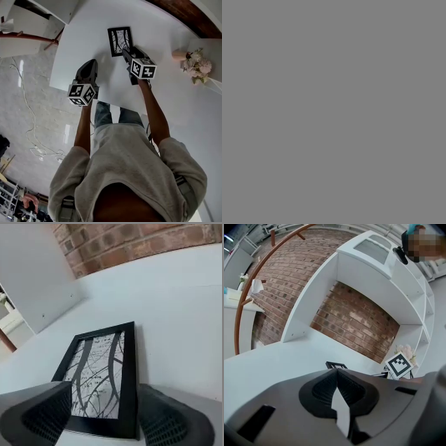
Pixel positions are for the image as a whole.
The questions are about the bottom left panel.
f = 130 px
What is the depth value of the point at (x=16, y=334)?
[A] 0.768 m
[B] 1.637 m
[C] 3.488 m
A

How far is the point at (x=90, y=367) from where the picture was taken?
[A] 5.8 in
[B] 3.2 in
A

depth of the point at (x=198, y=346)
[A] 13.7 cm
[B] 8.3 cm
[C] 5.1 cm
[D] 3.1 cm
A

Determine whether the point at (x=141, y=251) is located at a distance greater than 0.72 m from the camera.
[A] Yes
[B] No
B

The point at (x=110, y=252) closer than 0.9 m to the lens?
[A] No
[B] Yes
B

